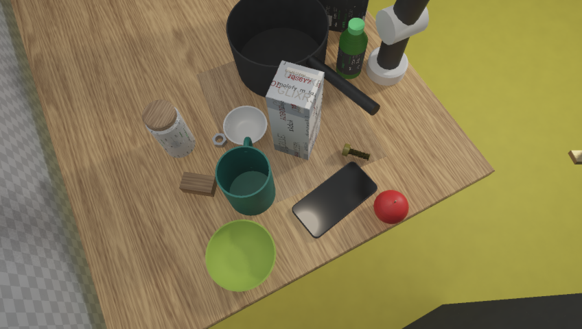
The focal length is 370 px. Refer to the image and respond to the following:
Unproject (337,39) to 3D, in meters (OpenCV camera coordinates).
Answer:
(0.105, -0.285, 0.841)

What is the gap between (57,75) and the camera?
0.828 meters

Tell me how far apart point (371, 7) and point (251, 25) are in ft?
4.101

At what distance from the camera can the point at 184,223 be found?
69.0cm

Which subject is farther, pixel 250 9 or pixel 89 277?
pixel 250 9

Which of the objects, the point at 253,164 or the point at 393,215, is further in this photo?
the point at 253,164

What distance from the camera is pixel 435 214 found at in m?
1.449

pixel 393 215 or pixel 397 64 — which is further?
pixel 397 64

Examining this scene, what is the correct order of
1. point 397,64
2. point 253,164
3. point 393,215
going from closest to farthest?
point 393,215, point 253,164, point 397,64

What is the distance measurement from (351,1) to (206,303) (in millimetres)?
648

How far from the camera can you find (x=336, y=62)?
2.596 feet

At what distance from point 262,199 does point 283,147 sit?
0.131m

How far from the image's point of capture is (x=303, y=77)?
0.572m

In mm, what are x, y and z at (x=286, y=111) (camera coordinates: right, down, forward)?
(-7, -83, 580)

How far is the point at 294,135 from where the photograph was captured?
64.8 centimetres

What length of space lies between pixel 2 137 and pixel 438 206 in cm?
137.7

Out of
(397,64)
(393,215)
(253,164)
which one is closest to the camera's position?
(393,215)

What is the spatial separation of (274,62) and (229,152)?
29.4 cm

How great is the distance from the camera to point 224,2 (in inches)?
35.22

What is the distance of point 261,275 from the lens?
0.635 m

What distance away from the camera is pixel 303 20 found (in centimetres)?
81.4

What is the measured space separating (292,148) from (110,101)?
16.41 inches

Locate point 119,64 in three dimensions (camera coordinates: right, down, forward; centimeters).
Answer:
(-38.6, -22.5, 83.4)
